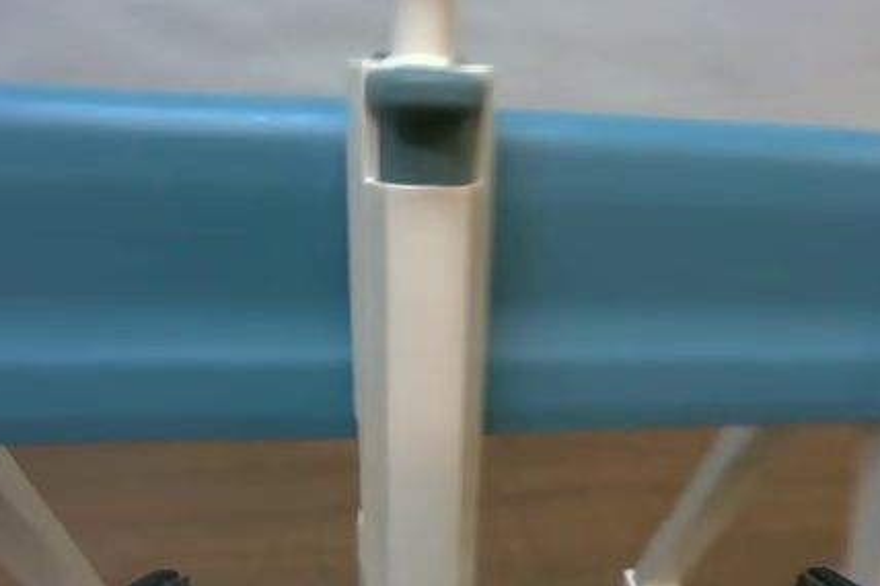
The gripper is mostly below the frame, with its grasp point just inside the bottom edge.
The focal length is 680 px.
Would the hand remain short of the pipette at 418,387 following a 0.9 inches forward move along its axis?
Yes
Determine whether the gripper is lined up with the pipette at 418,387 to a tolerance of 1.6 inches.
Yes
